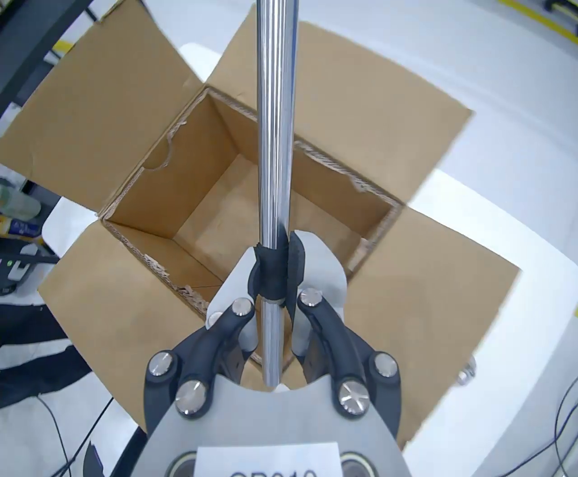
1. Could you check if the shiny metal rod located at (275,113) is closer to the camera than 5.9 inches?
yep
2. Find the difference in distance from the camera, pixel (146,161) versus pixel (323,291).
about 7.7 inches
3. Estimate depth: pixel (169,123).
about 11.1 inches
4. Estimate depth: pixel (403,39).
about 45.2 inches
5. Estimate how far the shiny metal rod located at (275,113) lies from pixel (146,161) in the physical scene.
about 10.8 inches
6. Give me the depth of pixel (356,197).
about 10.7 inches
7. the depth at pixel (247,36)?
about 10.7 inches
